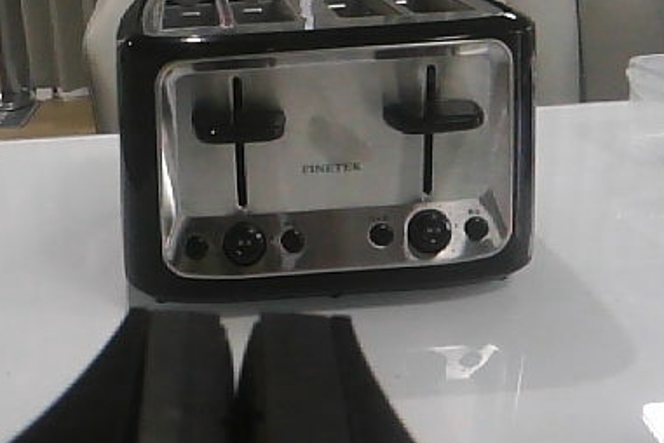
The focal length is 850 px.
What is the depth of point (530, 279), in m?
0.57
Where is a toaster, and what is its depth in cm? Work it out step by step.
Location: (326, 135)
Endpoints: (121, 146), (532, 131)
Size in pixels = sqrt((532 - 121)^2 + (146 - 131)^2) = 411 px
Real size: about 24.8 cm
Distance from the camera = focal length * real size / size in pixels = 850 * 24.8 / 411 = 51.3 cm
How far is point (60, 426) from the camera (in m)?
0.09
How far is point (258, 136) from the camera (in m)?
0.49
